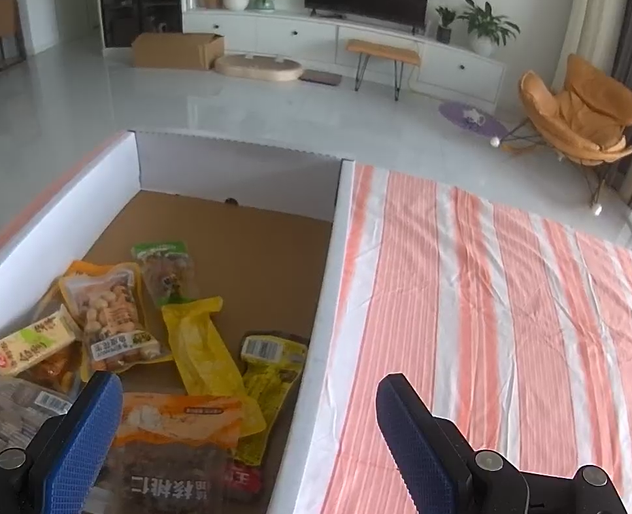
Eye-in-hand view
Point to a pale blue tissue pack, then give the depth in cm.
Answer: The camera can't see the pale blue tissue pack from here.
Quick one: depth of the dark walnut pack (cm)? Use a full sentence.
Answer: From the viewpoint of this photo, the dark walnut pack is 22.8 centimetres away.
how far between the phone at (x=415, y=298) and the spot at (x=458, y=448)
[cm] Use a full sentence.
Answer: I can't answer that: there isn't a phone in the photo.
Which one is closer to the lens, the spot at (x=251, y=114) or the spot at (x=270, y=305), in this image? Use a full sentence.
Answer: Out of the spot at (x=251, y=114) and the spot at (x=270, y=305), closest to the camera is the spot at (x=270, y=305).
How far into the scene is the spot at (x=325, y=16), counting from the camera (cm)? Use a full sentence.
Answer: In this image, the depth of the spot at (x=325, y=16) is roughly 254.1 centimetres.
